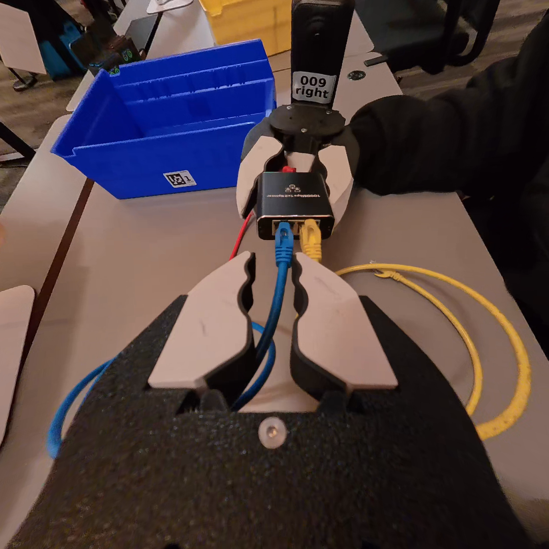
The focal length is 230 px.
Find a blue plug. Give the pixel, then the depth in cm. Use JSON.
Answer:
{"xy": [283, 240], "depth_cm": 14.7}

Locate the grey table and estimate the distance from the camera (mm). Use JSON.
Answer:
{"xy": [142, 255], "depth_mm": 341}

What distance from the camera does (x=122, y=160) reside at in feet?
1.044

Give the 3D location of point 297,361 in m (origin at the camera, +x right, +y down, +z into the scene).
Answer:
(0.007, 0.027, 0.072)

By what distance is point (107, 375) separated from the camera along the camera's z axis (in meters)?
0.064

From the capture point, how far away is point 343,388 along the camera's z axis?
0.062 meters

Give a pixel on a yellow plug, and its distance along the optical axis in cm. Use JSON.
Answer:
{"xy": [310, 240], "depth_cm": 14.8}

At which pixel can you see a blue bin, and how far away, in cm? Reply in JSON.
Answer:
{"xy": [148, 160], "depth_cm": 31.9}

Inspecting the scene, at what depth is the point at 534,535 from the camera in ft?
0.566

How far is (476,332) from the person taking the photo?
9.28 inches

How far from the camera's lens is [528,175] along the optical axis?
28.6 centimetres

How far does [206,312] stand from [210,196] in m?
0.330

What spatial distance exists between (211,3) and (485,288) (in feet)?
2.851

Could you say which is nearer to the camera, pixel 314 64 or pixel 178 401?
pixel 178 401

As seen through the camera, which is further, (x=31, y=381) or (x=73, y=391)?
(x=31, y=381)

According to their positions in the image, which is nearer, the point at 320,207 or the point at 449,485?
the point at 449,485

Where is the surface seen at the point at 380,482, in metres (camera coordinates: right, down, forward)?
(0.019, 0.038, 0.042)

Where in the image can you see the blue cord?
(276, 303)

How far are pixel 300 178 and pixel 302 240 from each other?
0.060m

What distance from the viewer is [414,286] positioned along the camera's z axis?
0.845ft

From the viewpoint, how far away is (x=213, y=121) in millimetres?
456

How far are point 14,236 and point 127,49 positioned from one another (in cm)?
56.2

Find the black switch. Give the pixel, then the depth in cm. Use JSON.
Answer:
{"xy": [294, 199], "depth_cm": 16.2}
